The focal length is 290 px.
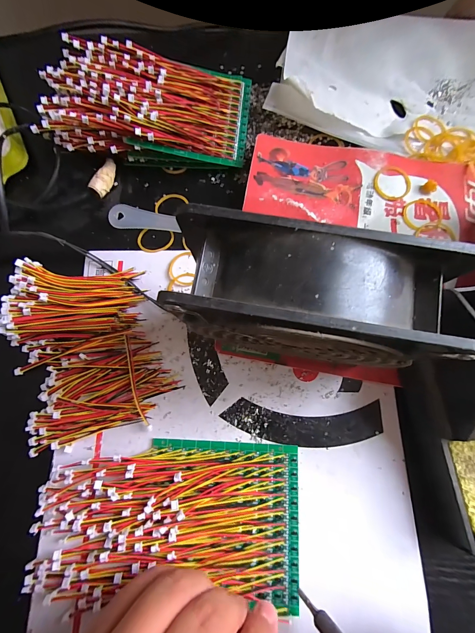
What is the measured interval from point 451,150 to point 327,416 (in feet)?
0.842

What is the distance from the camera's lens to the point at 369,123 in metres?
0.255

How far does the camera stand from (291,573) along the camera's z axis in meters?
0.177

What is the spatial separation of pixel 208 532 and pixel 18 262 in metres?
0.225

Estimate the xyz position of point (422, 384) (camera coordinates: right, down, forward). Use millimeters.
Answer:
(122, 45, 189)

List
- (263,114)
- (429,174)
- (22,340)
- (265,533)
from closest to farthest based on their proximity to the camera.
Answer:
1. (265,533)
2. (22,340)
3. (429,174)
4. (263,114)

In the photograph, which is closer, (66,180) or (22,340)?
(22,340)

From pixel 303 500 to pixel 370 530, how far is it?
0.046 m

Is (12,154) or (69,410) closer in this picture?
(69,410)

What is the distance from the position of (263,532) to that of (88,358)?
0.171 metres

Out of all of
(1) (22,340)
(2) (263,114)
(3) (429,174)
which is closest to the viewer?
(1) (22,340)

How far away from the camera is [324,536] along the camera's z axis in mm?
185

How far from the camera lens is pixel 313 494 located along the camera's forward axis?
0.630 ft

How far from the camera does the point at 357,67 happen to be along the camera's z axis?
27.7 cm

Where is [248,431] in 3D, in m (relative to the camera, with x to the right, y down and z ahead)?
(0.008, 0.082, 0.203)

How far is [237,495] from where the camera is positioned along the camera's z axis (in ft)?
0.618

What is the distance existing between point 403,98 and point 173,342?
308mm

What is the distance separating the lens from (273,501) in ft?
0.616

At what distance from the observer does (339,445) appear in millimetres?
200

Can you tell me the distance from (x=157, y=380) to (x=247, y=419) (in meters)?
0.072

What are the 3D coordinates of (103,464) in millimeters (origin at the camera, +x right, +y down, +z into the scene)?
(-87, 96, 185)

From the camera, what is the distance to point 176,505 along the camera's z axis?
0.575 feet

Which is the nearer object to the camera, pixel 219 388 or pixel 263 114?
pixel 219 388
